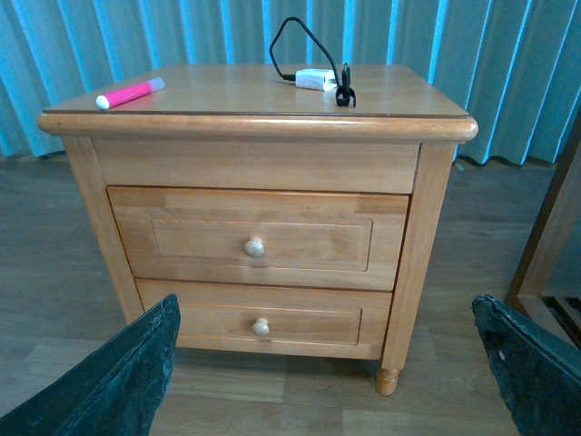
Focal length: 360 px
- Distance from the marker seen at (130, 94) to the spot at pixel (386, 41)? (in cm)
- Looks like 106.8 cm.
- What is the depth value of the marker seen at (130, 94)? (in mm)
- 444 mm.
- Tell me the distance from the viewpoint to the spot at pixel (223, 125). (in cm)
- The spot at pixel (223, 125) sits about 38.5 cm away.
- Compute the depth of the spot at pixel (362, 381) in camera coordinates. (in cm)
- Somewhere near 66.2 cm.
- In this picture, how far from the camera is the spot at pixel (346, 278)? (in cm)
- The spot at pixel (346, 278) sits about 48.8 cm away.
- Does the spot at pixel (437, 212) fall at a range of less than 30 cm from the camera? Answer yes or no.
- No.
